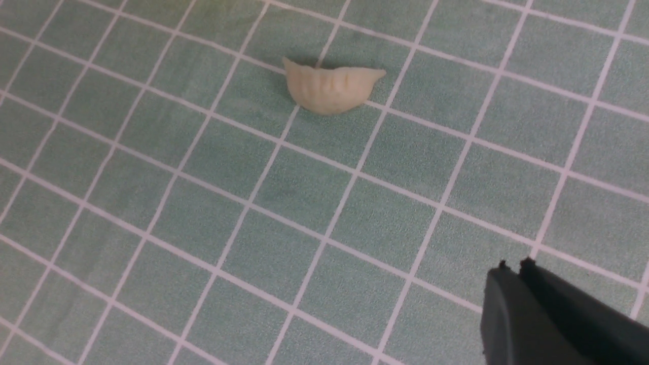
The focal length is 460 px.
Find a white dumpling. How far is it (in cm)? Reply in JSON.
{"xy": [329, 89], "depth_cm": 23.4}
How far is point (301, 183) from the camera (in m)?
0.249
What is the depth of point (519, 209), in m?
0.223
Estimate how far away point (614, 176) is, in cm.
21.8
